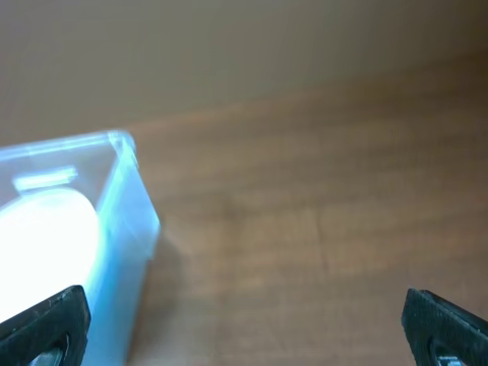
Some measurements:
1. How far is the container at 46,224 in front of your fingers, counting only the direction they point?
Approximately 0.272 m.
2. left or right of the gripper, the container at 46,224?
My answer: left.
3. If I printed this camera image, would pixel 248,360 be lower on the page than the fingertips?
Yes.
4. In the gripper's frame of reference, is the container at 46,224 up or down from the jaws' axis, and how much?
It's 0.144 m down in the gripper's frame.
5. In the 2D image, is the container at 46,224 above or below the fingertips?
The container at 46,224 appears above the fingertips in the 2D image.
